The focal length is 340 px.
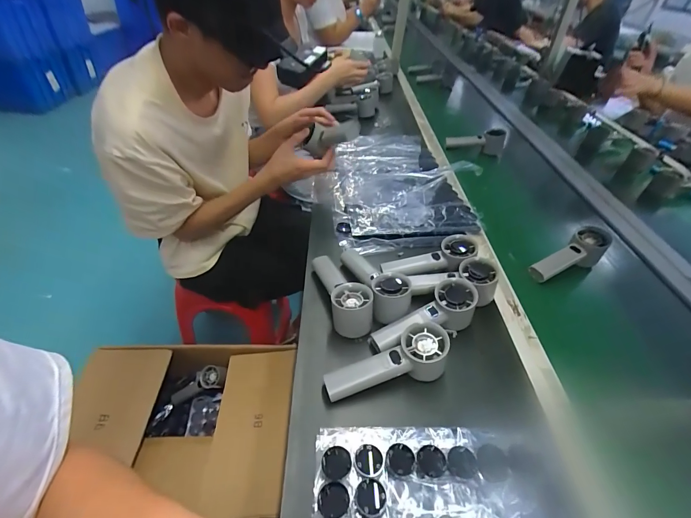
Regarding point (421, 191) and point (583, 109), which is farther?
point (583, 109)

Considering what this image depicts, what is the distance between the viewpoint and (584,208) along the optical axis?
153.4 cm

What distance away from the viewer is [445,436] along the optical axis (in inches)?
14.51

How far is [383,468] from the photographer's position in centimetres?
33.4

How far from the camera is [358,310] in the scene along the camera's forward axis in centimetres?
43.5

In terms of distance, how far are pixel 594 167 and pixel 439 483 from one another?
1260 millimetres

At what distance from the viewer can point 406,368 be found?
0.410 m

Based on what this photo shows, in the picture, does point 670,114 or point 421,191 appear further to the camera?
point 670,114

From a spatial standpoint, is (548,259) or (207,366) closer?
(548,259)

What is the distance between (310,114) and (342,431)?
580 mm

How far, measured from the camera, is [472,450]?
356mm

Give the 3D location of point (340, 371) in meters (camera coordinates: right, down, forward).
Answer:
(-0.006, 0.137, 0.411)

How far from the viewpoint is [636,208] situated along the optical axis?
94.9 centimetres

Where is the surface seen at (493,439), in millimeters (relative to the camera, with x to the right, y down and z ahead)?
(162, 198, 368)

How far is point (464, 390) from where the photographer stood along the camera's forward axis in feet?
1.574

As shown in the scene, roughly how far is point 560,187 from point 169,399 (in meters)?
1.749

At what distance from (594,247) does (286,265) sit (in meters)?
0.657

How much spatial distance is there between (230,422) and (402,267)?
581 mm

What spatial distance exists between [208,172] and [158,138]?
5.97 inches

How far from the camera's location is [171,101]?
57.8cm

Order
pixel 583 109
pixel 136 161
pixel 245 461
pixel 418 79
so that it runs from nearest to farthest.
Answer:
pixel 136 161
pixel 245 461
pixel 583 109
pixel 418 79

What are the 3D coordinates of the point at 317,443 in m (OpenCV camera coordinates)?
(-0.030, 0.201, 0.366)

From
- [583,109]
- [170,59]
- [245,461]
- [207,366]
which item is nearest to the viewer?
[170,59]
